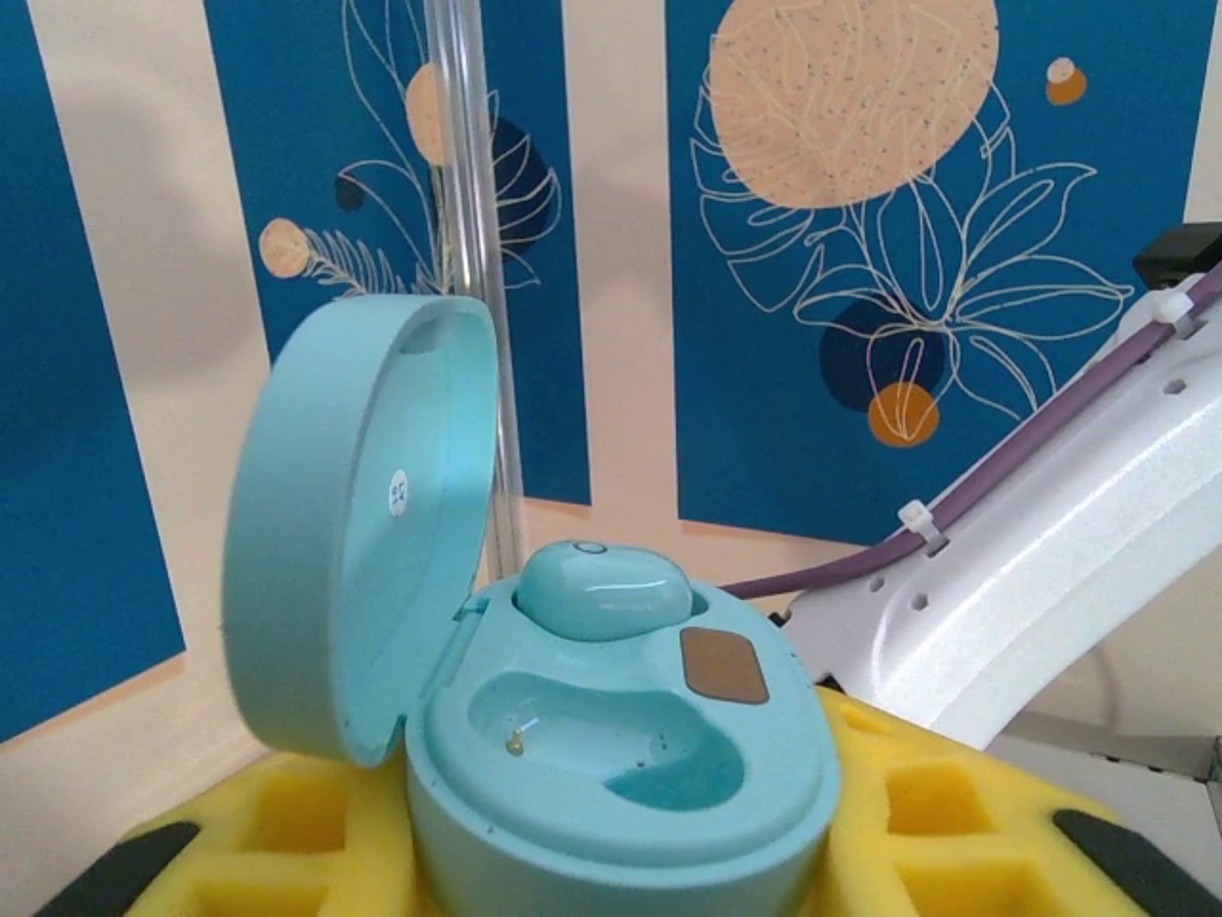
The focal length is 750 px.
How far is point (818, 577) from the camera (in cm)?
25.9
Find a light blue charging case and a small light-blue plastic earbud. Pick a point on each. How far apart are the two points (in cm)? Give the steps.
Light blue charging case: pixel (621, 753), depth ≈ 7.5 cm
Small light-blue plastic earbud: pixel (587, 591), depth ≈ 8.8 cm
Offset in the image plane ≈ 1.5 cm
Depth offset = 8.8 − 7.5 = 1.3 cm
Straight-line distance = √(offset in the image plane² + depth offset²) = √(1.5² + 1.3²) = 2.0 cm
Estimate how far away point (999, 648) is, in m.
0.21
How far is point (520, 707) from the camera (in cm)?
7.8
